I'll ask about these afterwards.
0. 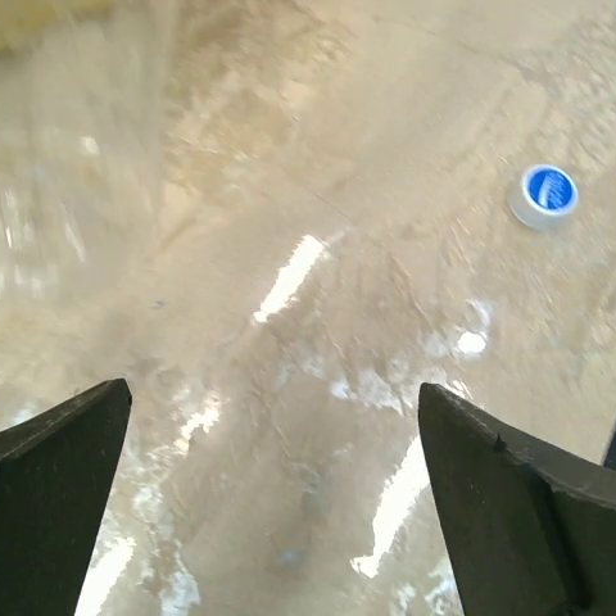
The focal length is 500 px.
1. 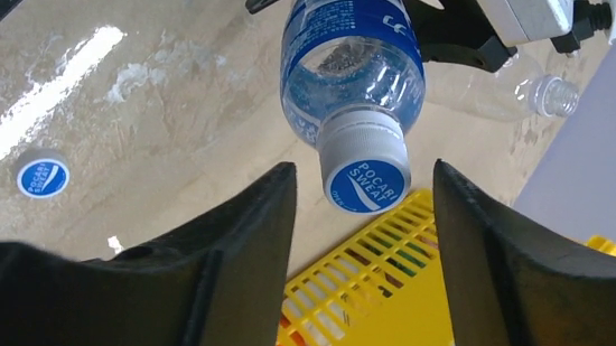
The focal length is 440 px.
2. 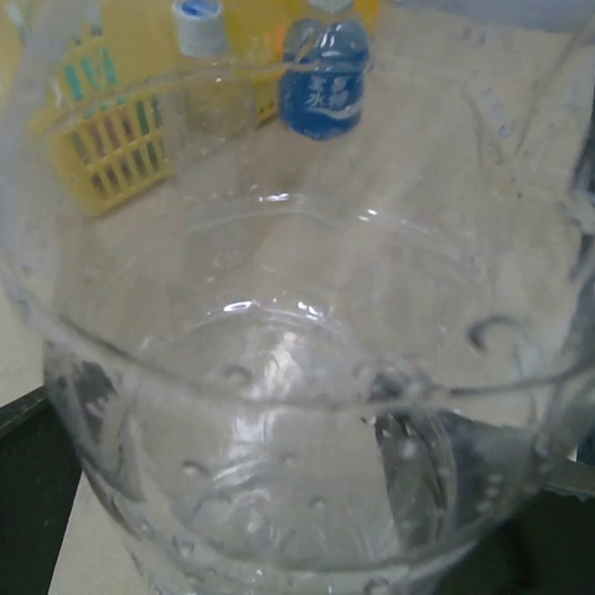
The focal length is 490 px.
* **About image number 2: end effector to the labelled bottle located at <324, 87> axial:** 26 centimeters.
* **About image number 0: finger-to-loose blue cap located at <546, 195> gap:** 19 centimeters.
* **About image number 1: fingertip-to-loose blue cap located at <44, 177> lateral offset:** Left 22 centimeters.
